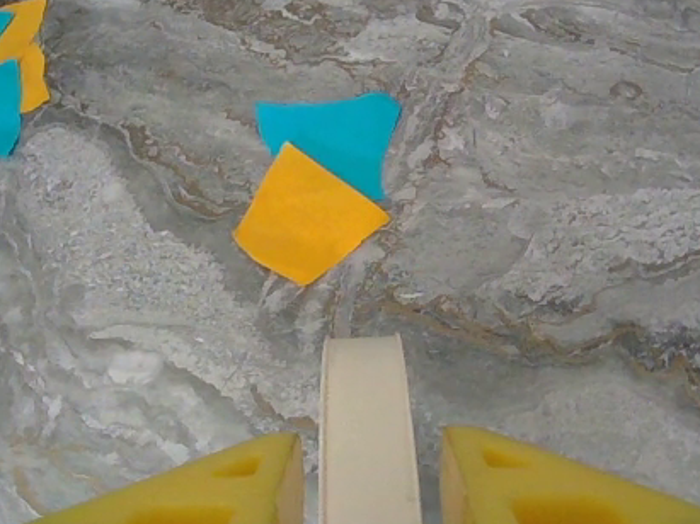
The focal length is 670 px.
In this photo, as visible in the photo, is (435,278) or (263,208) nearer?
(435,278)

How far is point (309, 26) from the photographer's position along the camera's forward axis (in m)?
0.356

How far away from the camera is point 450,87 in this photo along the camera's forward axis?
32.7 centimetres

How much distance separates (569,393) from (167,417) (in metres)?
0.164

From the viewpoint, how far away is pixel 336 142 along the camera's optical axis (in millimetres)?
324

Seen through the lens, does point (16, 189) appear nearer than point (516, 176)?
No

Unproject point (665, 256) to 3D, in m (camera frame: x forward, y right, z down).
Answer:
(0.277, 0.133, -0.003)

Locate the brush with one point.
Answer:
(368, 431)

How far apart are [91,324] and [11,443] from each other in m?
0.058

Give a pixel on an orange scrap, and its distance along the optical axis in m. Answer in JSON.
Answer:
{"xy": [310, 215], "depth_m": 0.309}

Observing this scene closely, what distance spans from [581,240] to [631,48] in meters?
0.110

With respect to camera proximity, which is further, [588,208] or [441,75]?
[441,75]

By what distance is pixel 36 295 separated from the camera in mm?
317

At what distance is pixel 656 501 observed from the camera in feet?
0.225

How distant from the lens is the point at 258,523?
0.067 m

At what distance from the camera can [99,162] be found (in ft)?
1.122

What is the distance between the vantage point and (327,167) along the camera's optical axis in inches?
12.54

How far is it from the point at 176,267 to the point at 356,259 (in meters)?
0.085

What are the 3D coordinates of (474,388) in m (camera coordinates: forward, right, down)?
(0.269, 0.050, 0.050)
